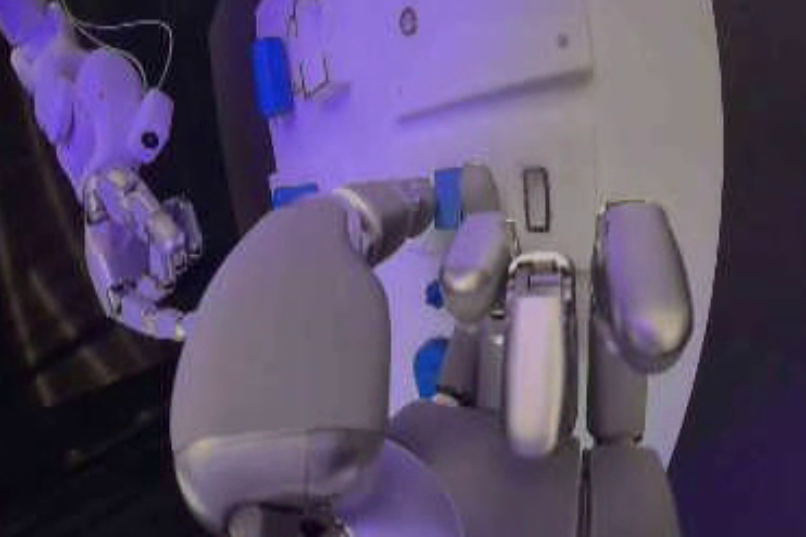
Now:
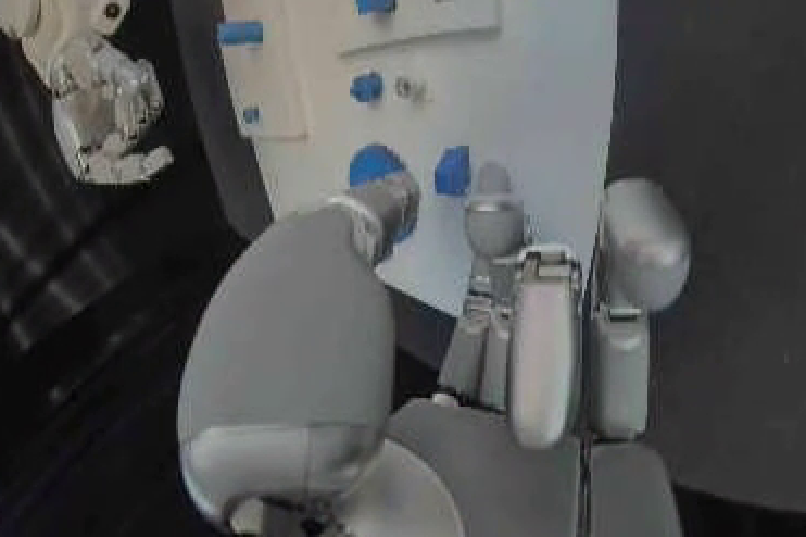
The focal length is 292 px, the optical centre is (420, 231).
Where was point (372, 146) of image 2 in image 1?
[446, 344]
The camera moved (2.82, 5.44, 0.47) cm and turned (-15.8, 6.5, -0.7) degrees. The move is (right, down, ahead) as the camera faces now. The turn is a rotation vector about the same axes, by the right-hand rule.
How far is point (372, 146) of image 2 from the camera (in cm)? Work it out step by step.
Match in image 1: (446, 344)
Lens distortion: too large to triangulate
Depth ≈ 20.1 cm
